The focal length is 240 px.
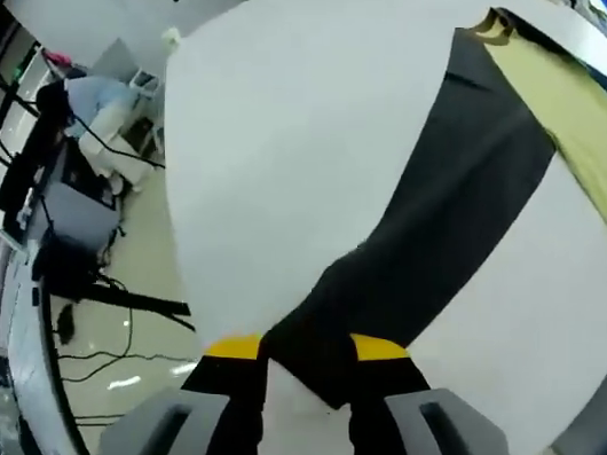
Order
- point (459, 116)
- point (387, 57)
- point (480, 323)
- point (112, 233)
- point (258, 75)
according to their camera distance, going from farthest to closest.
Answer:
point (112, 233)
point (258, 75)
point (387, 57)
point (459, 116)
point (480, 323)

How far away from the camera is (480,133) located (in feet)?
0.558

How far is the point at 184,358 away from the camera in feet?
3.269

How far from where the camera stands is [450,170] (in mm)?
170

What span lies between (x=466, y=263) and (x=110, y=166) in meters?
2.098

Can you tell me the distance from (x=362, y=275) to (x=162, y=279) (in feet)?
4.591

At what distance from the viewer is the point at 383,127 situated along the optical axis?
0.208 metres

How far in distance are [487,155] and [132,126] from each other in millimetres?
2036

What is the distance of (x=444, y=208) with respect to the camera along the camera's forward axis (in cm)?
16.1

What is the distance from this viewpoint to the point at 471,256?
0.145 meters

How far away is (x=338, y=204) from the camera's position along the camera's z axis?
7.73 inches

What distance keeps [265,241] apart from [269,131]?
12.6 cm

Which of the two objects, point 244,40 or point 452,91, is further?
point 244,40

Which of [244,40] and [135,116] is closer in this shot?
[244,40]

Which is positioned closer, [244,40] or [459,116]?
[459,116]

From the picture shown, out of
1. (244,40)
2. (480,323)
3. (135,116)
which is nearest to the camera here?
(480,323)

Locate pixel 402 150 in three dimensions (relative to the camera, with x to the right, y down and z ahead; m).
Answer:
(0.087, -0.067, 0.194)

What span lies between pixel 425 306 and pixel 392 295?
2.6cm

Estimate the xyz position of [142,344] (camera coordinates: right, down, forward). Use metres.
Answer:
(-0.962, 0.702, 1.099)

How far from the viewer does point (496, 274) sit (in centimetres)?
13.6

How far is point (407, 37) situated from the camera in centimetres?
25.0

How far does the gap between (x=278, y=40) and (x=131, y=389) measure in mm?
1881

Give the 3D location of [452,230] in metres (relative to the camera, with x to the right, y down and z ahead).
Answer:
(0.109, 0.002, 0.154)
